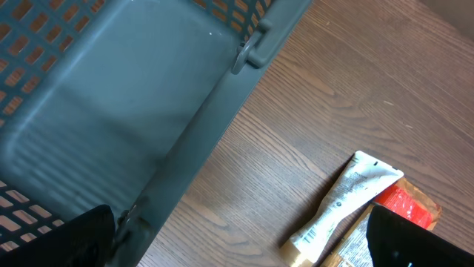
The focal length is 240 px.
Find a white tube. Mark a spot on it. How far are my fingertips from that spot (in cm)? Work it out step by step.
Where the fingertips would meet: pixel (235, 219), depth: about 9.5 cm
White tube: pixel (367, 176), depth: about 35.5 cm
Ahead = object depth - fingertip depth = 35.5 - 9.5 = 26.0 cm
Right of the fingertips: about 19.3 cm
Down from the fingertips: about 2.9 cm
Distance = sqrt(ahead^2 + right^2 + down^2) = sqrt(26.0^2 + 19.3^2 + 2.9^2) = 32.5 cm
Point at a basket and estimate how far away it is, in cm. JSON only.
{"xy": [130, 73], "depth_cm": 36.5}
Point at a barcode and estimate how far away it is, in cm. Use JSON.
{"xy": [308, 238], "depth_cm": 33.5}
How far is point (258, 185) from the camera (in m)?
0.385
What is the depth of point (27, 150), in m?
0.338
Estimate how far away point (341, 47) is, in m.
0.429
